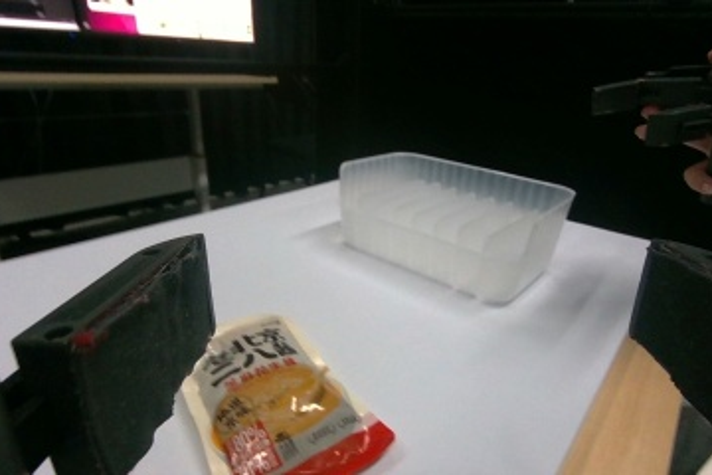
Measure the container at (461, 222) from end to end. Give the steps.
True span ≈ 23.6 cm
Opposite edges: (341, 203), (553, 250)
Span in the image = √((553 - 341)² + (250 - 203)²) = 217 px
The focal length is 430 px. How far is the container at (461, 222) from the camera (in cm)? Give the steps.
Depth = focal length · true span / span in the image = 430 · 23.6 / 217 = 46.8 cm
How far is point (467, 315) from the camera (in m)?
0.384
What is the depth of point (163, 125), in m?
2.046
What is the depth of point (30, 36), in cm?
154.9
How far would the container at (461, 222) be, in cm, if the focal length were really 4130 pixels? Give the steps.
Depth = focal length · true span / span in the image = 4130 · 23.6 / 217 = 449.2 cm
